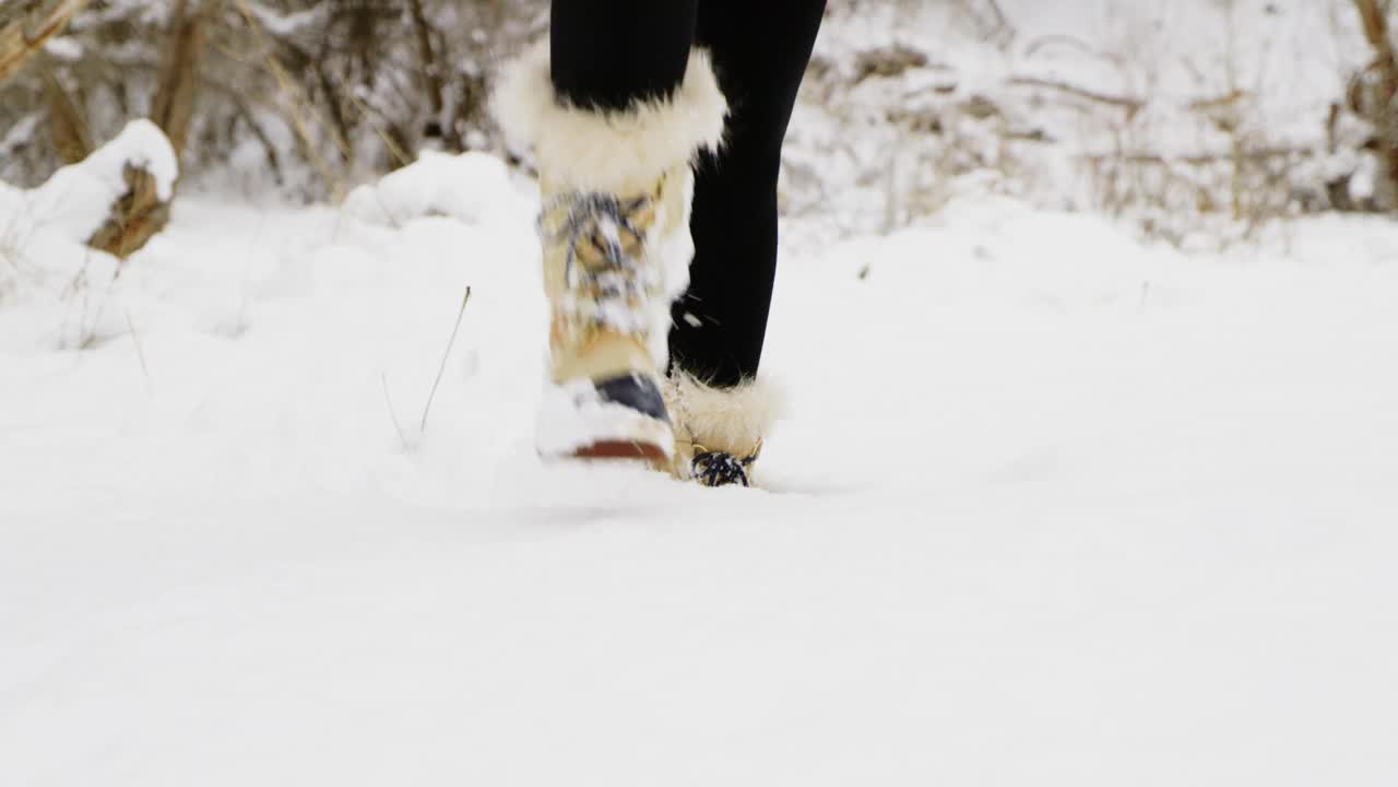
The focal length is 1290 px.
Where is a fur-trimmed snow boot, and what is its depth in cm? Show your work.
Location: (613, 248)
Edges: (608, 454), (613, 114)
Apparent size = √((613 - 608)² + (454 - 114)²) = 340 px
Actual size ≈ 25.7 cm
Distance from the camera = focal length · actual size / apparent size = 1290 · 25.7 / 340 = 97.5 cm
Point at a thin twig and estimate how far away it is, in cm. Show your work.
Location: (443, 360)
Edges: (421, 432), (469, 288)
Apparent size = √((469 - 421)² + (432 - 288)²) = 152 px
Actual size ≈ 15.3 cm
Distance from the camera = focal length · actual size / apparent size = 1290 · 15.3 / 152 = 129.8 cm
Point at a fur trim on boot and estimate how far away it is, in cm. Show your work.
Location: (607, 132)
Edges: (498, 120), (722, 132)
Apparent size = √((722 - 498)² + (132 - 120)²) = 224 px
Actual size ≈ 17.0 cm
Distance from the camera = focal length · actual size / apparent size = 1290 · 17.0 / 224 = 97.9 cm
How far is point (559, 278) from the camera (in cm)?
98.0
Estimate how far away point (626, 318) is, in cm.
97.1
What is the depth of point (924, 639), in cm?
73.1
